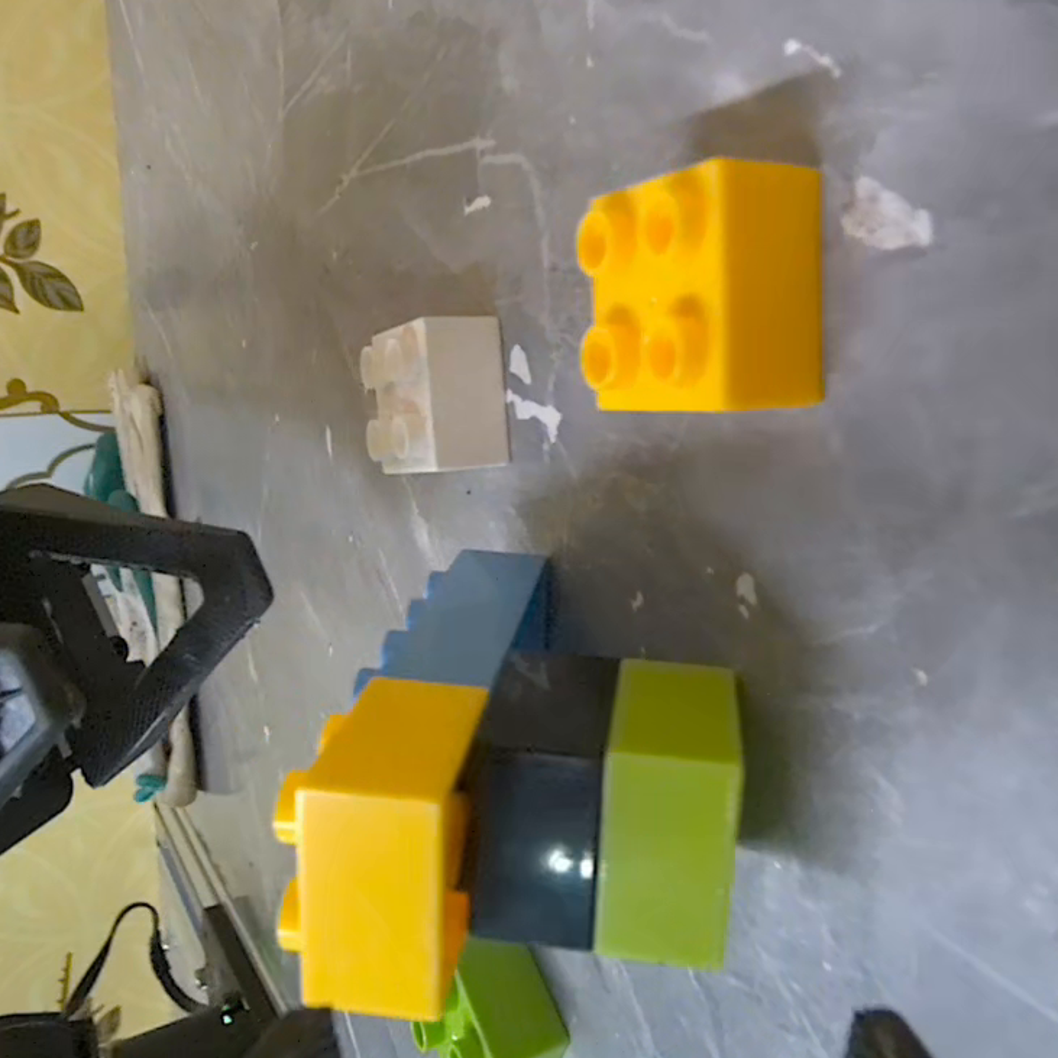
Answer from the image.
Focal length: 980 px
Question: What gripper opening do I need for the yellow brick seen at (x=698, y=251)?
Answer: Roughly 1.4 in

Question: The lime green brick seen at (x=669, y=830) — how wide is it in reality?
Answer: Roughly 0.8 in

